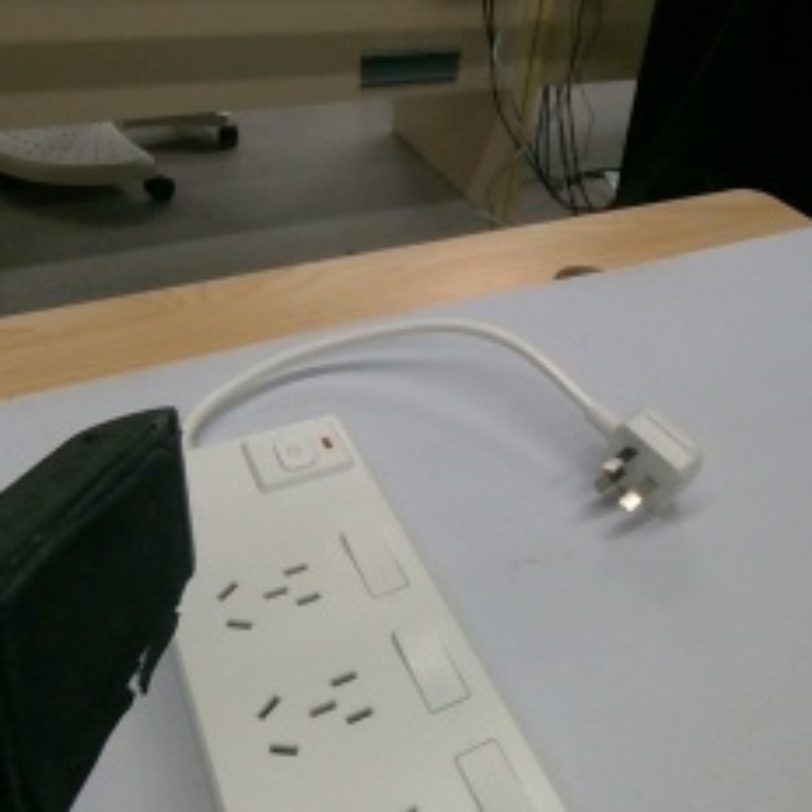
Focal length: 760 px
> Which way should I push the white plastic power strip to get it closer to the plug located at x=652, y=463: right or left, from the camera's view?
right
> If a card slides sideways across the lens and the plug is still visible after the white plastic power strip is hidden, which side did the card come from, right or left?
left
> If pixels are streamed from the bottom row upward, does the white plastic power strip arrive after the plug?
no
